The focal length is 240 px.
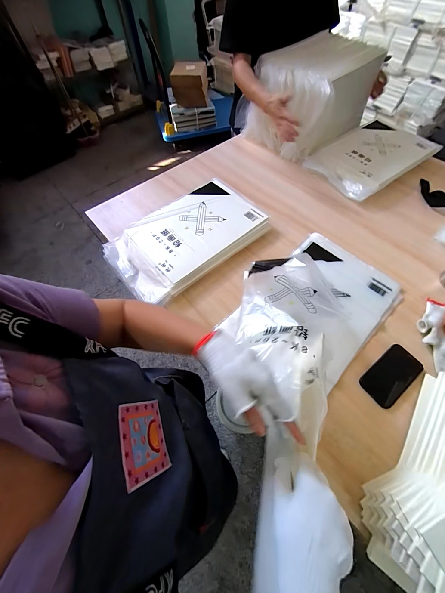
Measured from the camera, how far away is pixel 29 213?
6.423ft

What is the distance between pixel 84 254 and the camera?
1752mm

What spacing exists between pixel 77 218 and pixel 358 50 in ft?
6.479

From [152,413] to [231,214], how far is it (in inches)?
24.26

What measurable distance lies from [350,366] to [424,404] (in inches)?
6.36

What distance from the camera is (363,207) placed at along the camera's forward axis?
31.51 inches

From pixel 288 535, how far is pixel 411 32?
257.4cm

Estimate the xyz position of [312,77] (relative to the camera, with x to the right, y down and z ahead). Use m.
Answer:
(0.289, -0.707, 0.735)

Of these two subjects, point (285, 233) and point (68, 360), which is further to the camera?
point (285, 233)

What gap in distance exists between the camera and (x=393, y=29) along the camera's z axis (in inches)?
60.10

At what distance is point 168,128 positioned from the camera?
2.096 m

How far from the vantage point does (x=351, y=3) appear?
5.061 feet

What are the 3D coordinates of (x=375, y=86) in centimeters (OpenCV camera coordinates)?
(58.5, -80.7, 87.4)

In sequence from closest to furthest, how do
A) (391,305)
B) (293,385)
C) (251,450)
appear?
(293,385) → (391,305) → (251,450)

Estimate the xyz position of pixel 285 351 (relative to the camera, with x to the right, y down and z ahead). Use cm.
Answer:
(10.4, 8.9, 40.3)

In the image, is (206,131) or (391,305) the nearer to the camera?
(391,305)

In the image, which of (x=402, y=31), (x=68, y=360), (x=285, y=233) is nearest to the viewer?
(x=68, y=360)

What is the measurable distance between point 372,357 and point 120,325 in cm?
56.1

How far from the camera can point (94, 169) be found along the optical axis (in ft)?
6.654

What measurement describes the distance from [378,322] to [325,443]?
315 millimetres

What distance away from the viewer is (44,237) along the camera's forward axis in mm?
1808

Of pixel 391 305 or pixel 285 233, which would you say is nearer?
pixel 391 305

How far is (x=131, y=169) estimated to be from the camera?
203.0cm
